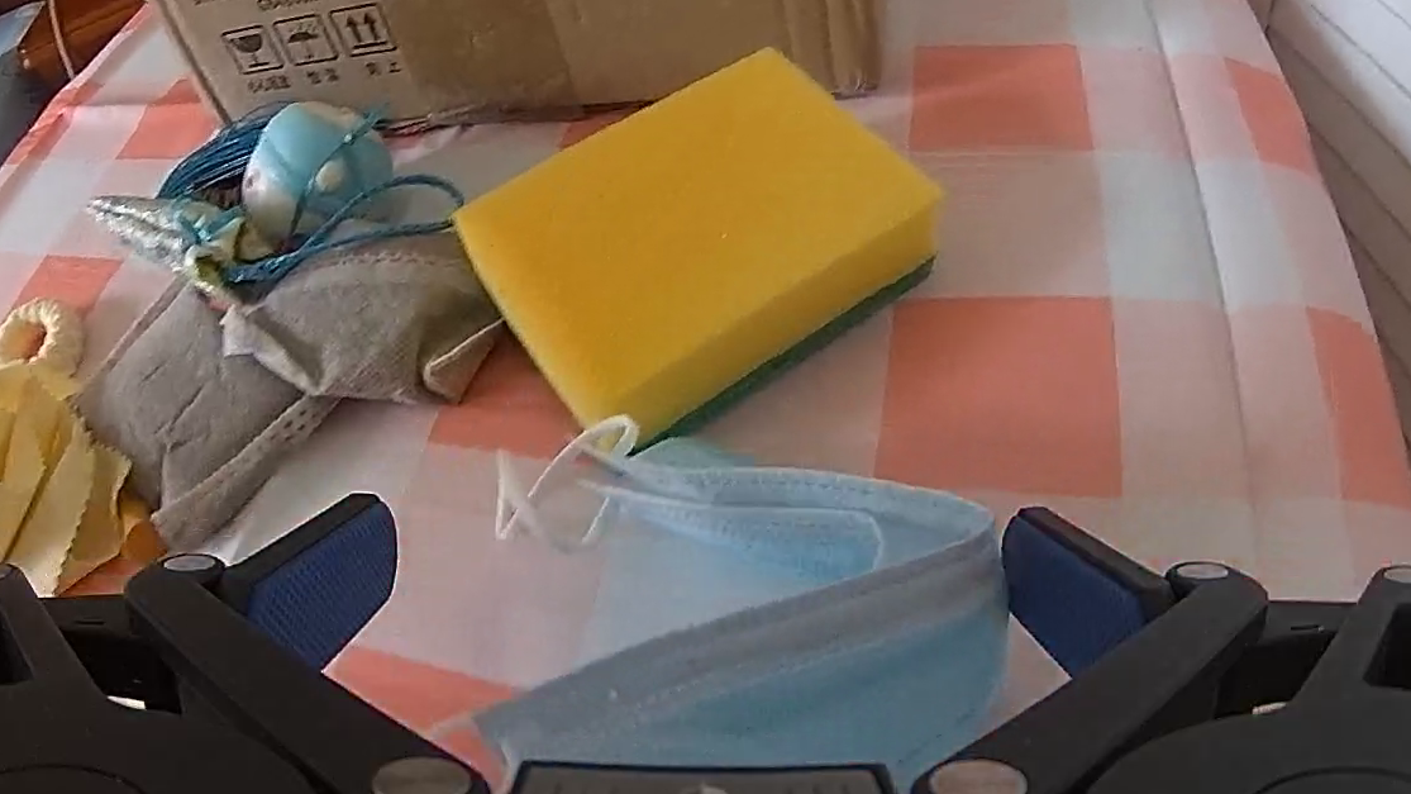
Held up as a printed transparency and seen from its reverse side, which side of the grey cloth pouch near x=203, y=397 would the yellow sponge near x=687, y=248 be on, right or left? left
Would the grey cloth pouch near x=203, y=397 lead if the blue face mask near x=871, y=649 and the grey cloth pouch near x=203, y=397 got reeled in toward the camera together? no
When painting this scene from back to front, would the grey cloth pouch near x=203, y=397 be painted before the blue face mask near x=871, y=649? yes
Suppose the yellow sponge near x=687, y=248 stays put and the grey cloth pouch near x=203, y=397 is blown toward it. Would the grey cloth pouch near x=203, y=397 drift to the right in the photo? yes
